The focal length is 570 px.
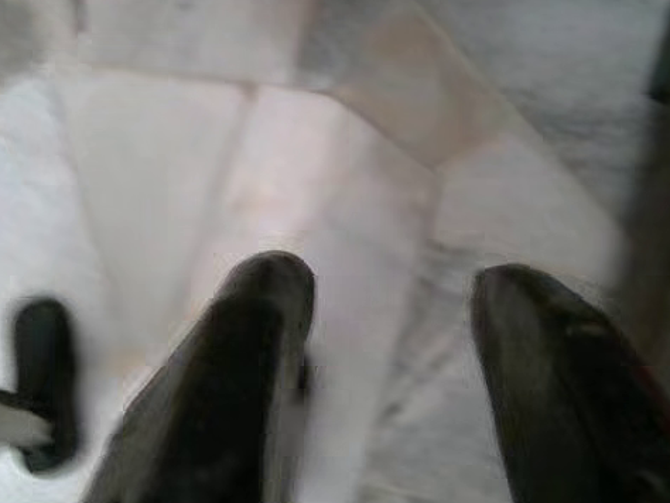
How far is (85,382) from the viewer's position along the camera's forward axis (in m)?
0.65

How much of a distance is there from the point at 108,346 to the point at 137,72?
0.32m

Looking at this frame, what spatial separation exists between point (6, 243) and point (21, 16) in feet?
0.86

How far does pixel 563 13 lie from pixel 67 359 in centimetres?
70.3

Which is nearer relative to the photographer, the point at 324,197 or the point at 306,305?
the point at 306,305

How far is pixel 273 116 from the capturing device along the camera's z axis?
25.80 inches

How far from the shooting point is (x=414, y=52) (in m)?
0.66

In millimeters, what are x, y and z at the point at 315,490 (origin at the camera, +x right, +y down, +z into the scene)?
(-22, 274, 650)

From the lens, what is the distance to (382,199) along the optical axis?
657mm

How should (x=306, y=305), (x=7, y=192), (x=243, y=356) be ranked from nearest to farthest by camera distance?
(x=243, y=356) → (x=306, y=305) → (x=7, y=192)

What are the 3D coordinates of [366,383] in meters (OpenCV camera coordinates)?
(0.037, 0.152, 0.652)

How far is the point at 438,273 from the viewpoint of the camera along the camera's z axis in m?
0.66

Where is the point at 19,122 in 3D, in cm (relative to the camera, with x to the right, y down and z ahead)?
(-36.0, -14.7, 65.0)

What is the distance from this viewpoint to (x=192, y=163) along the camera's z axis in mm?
653

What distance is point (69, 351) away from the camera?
647mm

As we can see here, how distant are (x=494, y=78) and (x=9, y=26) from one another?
1.845ft

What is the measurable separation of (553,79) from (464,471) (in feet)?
1.54

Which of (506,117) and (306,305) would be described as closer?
(306,305)

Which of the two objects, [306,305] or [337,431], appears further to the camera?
[337,431]

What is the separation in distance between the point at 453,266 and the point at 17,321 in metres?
0.50

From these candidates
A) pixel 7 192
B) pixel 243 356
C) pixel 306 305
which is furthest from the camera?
pixel 7 192

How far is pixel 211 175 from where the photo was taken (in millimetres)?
654

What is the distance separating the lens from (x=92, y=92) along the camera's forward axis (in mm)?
652
